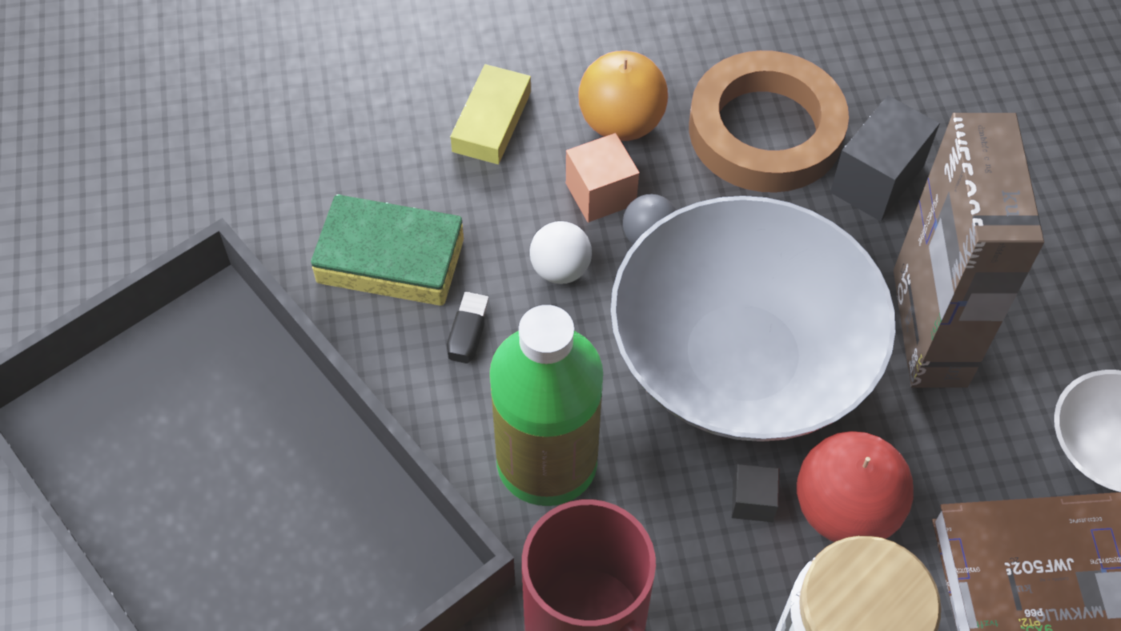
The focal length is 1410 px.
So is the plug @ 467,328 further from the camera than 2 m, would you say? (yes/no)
no

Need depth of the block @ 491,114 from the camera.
about 1.045 m

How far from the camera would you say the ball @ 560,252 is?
about 0.957 m

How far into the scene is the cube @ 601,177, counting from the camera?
about 0.991 m

